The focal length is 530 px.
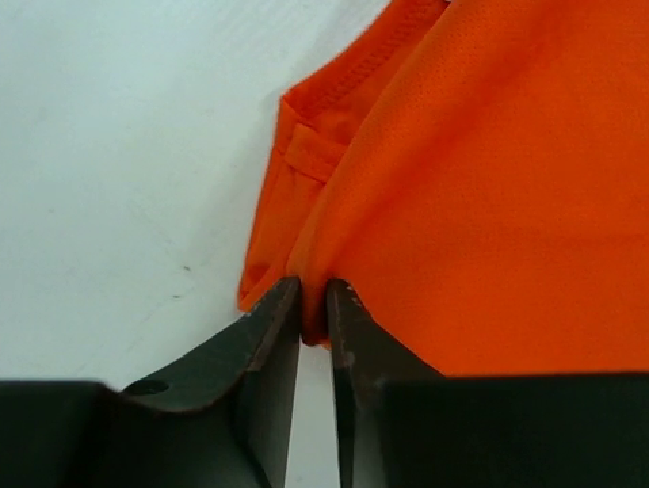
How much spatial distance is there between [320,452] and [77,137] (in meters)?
0.148

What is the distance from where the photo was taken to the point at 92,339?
0.649 ft

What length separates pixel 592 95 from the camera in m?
0.175

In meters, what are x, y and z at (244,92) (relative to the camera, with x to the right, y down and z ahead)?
(-0.029, -0.055, 0.190)

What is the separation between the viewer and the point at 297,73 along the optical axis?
0.190 m

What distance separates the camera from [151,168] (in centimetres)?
19.3

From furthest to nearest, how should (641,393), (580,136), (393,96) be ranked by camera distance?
(580,136) > (393,96) > (641,393)

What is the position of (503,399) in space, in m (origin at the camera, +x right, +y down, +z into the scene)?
(0.011, 0.010, 0.033)

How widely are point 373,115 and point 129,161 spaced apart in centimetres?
9.4

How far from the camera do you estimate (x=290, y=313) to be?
129 millimetres

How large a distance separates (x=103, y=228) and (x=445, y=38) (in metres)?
0.135

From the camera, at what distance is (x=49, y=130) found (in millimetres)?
191

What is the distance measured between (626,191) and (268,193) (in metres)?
0.124

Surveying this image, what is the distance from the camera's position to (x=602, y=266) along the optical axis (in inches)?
7.12

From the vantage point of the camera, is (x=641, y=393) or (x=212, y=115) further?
(x=212, y=115)

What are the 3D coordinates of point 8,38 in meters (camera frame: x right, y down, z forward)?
(-0.115, -0.075, 0.189)

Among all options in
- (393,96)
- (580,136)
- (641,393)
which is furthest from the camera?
(580,136)

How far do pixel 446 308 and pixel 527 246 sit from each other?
3.5 centimetres

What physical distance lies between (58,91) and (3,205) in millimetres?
47

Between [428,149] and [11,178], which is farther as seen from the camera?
[11,178]

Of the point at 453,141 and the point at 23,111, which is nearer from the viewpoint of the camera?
the point at 453,141

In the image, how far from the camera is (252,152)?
7.57 inches

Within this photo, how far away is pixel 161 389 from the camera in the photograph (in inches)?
2.86
